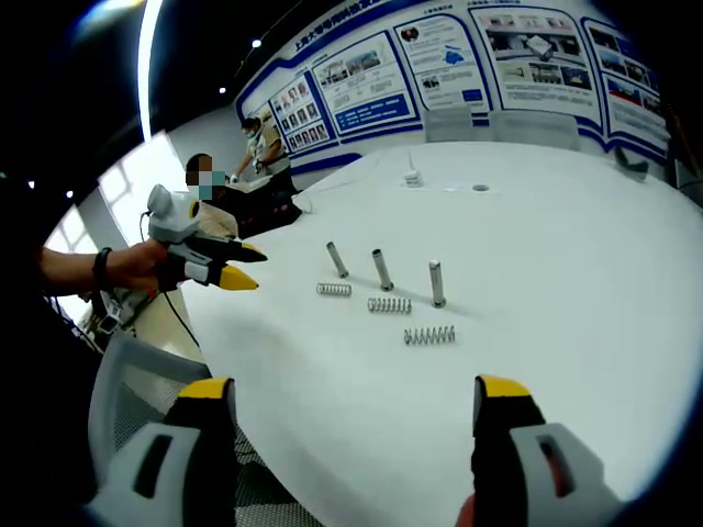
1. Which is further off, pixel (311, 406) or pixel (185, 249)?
pixel (185, 249)
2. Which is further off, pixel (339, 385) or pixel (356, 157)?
pixel (356, 157)
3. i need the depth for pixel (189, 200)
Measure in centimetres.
22.9 cm
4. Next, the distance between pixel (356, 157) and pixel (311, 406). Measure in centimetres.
297.3 cm
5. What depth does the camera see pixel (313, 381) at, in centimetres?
22.1 cm
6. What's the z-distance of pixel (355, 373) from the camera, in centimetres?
21.5 cm
